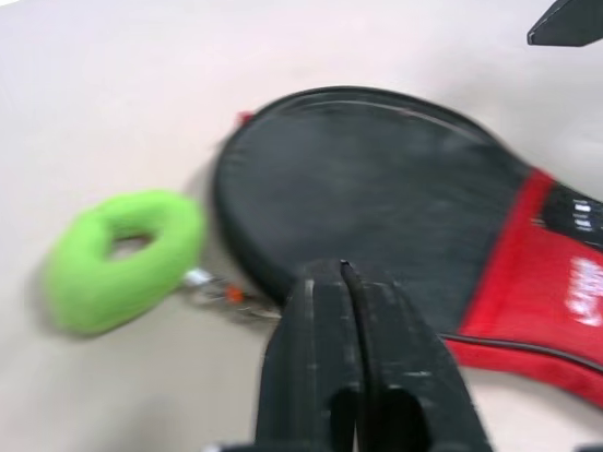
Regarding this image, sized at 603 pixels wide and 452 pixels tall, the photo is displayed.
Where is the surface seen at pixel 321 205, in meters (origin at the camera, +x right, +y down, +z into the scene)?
(0.010, -0.010, 0.216)

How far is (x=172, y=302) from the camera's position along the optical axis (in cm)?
18.9

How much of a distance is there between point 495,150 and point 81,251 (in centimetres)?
23.4

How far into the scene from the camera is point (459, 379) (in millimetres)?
63

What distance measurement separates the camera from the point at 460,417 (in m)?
0.059

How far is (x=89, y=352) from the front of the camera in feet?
0.566

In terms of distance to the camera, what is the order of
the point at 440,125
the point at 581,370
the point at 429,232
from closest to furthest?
the point at 581,370
the point at 429,232
the point at 440,125

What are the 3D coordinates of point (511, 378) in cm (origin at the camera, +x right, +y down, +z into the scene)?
(8.8, 6.4, 17.6)

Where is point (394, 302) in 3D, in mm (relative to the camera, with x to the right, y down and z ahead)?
(16, 13, 74)

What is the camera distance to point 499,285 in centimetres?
18.6

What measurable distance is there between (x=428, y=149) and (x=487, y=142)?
0.041 meters

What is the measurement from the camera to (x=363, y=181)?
9.20 inches

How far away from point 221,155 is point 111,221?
0.071 meters

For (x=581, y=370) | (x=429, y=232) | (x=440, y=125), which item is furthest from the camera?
(x=440, y=125)

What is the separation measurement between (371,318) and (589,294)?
0.527ft

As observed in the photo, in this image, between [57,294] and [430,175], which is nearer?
[57,294]

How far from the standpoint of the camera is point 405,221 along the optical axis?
21.5 centimetres

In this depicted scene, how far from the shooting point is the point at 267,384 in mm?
64

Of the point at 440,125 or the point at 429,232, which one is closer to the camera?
the point at 429,232

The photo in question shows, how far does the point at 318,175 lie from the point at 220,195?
5.4 centimetres

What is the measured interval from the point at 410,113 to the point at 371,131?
0.036 meters

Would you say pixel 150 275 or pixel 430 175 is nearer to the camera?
pixel 150 275

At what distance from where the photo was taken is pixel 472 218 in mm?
219
